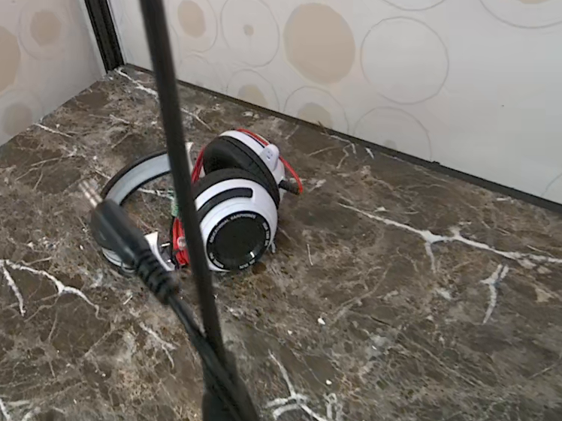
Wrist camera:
**Which has the lower depth value, the spot at pixel (125, 120) or the spot at pixel (306, 289)?**
the spot at pixel (306, 289)

**What is the range offset of the spot at pixel (412, 245) behind the spot at pixel (282, 401) (centimetres)?**
about 11.0 centimeters

**How far is the spot at pixel (258, 85) from where the picture was taken (centimetres)?**
about 76.8 centimeters

